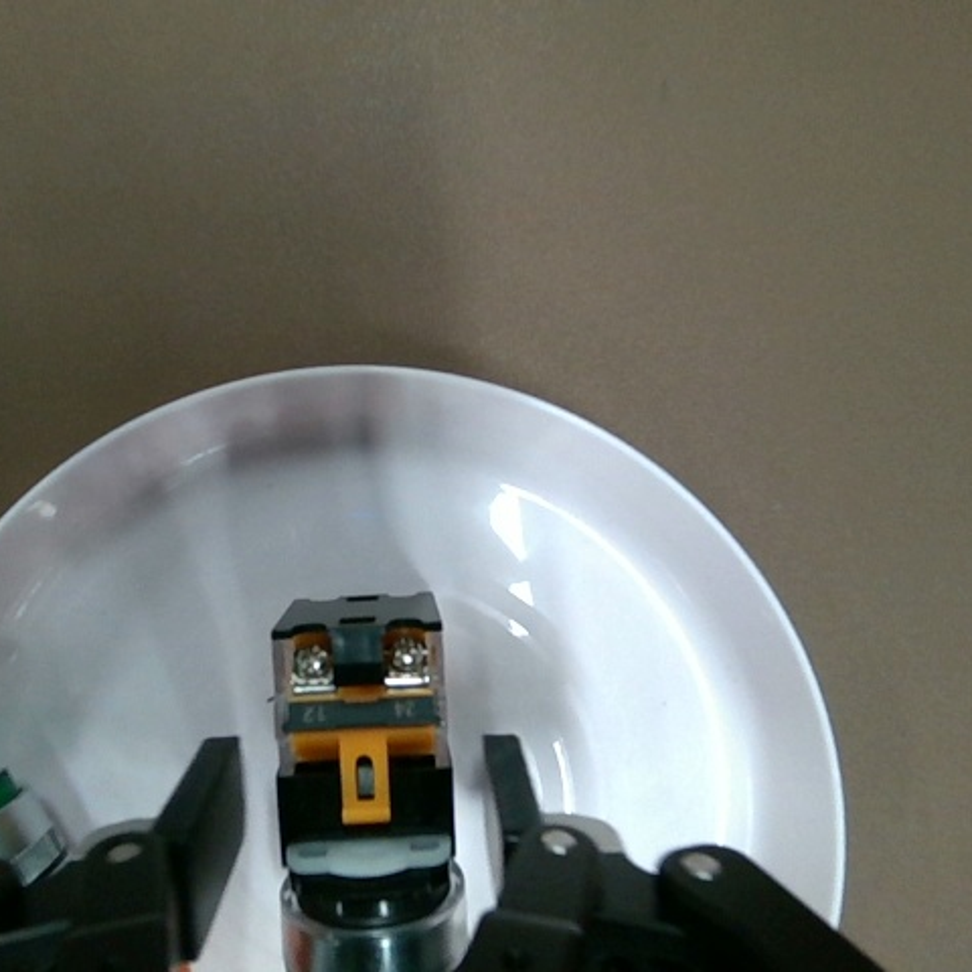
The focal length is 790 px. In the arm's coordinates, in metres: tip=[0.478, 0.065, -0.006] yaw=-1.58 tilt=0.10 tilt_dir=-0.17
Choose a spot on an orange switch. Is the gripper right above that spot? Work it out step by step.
Orange switch: pixel (359, 740)
Spot straight below the gripper: (360, 774)
Error right in the picture ~ 0.002 m
Error up in the picture ~ 0.019 m
Picture right, in the arm's axes = (cos(yaw), sin(yaw)) = (cos(-1.58), sin(-1.58)) = (-0.009, -1.000)
Picture up, in the arm's axes = (-sin(yaw), cos(yaw)) = (1.000, -0.009)
Move = error right * picture right + error up * picture up = 0.002 * (-0.009, -1.000) + 0.019 * (1.000, -0.009) = (0.019, -0.002) m
Goal = tip + move = (0.478, 0.065) + (0.019, -0.002) = (0.497, 0.063) m
Length of the move = sqrt(0.019**2 + (-0.002)**2) = 0.019 m
Lined up (within 0.02 m)? 0.019 < 0.02, so yes
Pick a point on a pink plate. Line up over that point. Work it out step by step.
Pink plate: pixel (673, 608)
Spot straight below the gripper: (360, 774)
Error right in the picture ~ 0.064 m
Error up in the picture ~ 0.035 m
Picture right, in the arm's axes = (cos(yaw), sin(yaw)) = (cos(-1.58), sin(-1.58)) = (-0.009, -1.000)
Picture up, in the arm's axes = (-sin(yaw), cos(yaw)) = (1.000, -0.009)
Move = error right * picture right + error up * picture up = 0.064 * (-0.009, -1.000) + 0.035 * (1.000, -0.009) = (0.034, -0.064) m
Goal = tip + move = (0.478, 0.065) + (0.034, -0.064) = (0.512, 0.001) m
Length of the move = sqrt(0.034**2 + (-0.064)**2) = 0.072 m
Lined up already (within 0.02 m)? 0.072 >= 0.02, so no
